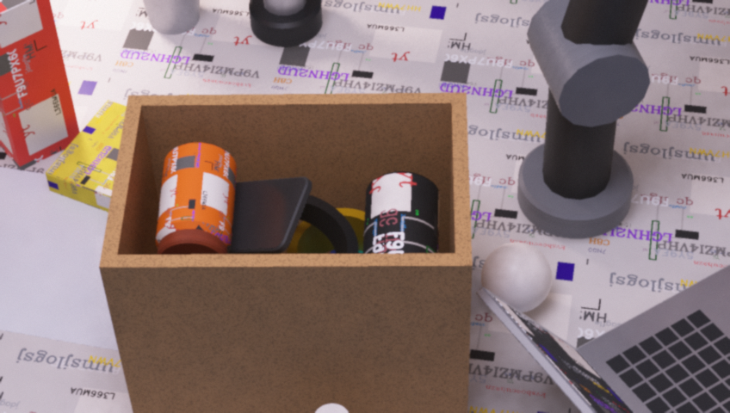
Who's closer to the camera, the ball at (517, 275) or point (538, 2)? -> ball at (517, 275)
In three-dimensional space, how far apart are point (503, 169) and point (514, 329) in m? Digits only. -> 0.38
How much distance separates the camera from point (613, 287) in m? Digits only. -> 1.55
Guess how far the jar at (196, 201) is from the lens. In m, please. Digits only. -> 1.36
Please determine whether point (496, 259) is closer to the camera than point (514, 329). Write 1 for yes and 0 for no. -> 0
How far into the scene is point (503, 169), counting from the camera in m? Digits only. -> 1.66
